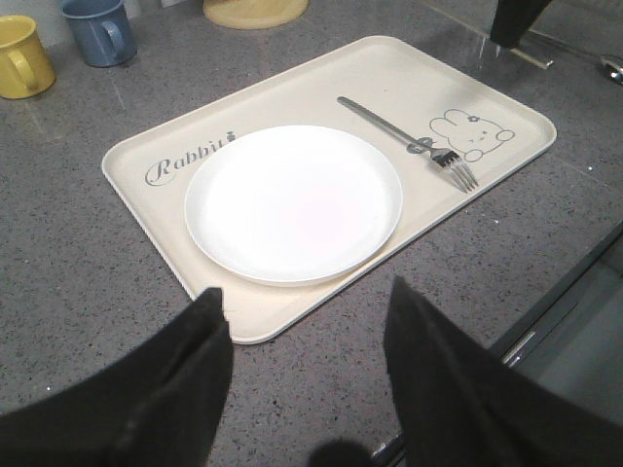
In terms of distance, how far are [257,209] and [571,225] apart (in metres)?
0.259

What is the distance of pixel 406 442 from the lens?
0.340ft

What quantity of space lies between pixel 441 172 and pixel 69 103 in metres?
0.415

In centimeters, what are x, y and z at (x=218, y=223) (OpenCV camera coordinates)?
(-7.9, 1.0, 40.3)

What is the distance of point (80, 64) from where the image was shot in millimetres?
600

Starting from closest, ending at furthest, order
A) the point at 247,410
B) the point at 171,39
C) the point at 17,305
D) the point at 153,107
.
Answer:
1. the point at 247,410
2. the point at 17,305
3. the point at 153,107
4. the point at 171,39

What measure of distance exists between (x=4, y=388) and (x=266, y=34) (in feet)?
1.611

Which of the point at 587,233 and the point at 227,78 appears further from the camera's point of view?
the point at 227,78

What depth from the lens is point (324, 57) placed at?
1.855ft

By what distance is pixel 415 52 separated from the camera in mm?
572

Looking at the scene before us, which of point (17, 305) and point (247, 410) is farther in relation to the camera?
point (17, 305)

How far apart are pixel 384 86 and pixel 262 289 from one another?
0.289 metres

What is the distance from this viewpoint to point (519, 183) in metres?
0.424

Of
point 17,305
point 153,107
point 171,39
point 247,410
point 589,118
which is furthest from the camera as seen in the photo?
point 171,39

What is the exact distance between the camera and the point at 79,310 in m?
0.357

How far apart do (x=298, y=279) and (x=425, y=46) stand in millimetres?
378

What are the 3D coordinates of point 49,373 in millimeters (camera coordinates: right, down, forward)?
(-178, 109, 325)

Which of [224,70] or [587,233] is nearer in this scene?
[587,233]

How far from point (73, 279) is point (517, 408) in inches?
14.79

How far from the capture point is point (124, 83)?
56.6 centimetres

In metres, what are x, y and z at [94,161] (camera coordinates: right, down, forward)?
(-0.213, -0.049, 0.471)

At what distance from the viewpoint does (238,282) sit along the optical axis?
365 millimetres

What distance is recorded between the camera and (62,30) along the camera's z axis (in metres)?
0.638
